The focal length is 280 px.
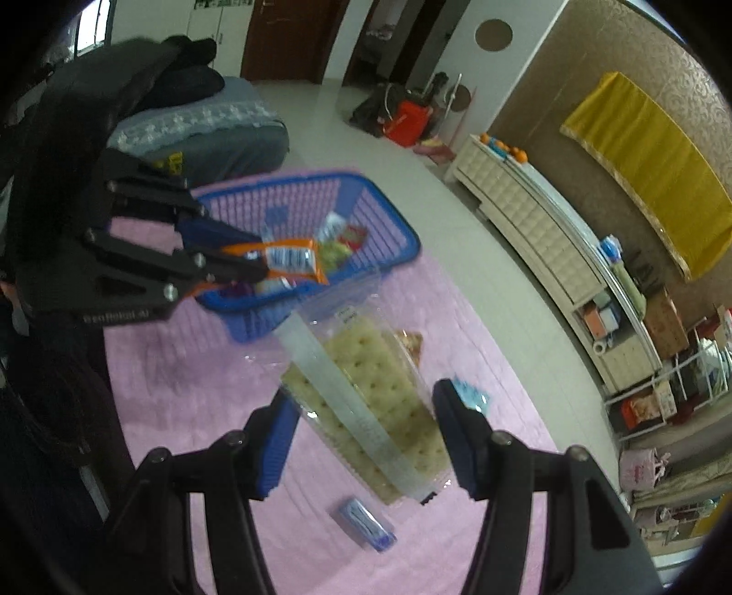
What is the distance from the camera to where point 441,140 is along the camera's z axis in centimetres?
174.6

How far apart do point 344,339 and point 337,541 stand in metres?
0.27

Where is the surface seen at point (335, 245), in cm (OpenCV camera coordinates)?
(-4.5, -9.4, 39.2)

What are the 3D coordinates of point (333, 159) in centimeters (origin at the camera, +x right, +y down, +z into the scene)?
(-18.4, -82.2, 135.5)

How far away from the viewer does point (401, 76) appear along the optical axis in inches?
98.14

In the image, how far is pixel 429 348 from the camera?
39.8 centimetres

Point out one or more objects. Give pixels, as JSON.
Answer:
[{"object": "clear cracker pack", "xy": [366, 388]}]

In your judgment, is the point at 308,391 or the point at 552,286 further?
the point at 552,286

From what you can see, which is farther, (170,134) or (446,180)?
(446,180)

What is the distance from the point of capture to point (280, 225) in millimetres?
366

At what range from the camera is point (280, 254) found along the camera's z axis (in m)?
0.15

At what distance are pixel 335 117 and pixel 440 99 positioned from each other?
0.77 meters

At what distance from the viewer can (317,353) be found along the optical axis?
0.336 feet

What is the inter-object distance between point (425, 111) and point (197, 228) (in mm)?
1881

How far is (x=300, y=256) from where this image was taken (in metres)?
0.15

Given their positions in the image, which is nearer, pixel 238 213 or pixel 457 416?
pixel 457 416

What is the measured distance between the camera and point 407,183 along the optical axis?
1.42m

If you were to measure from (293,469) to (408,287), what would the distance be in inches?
12.30
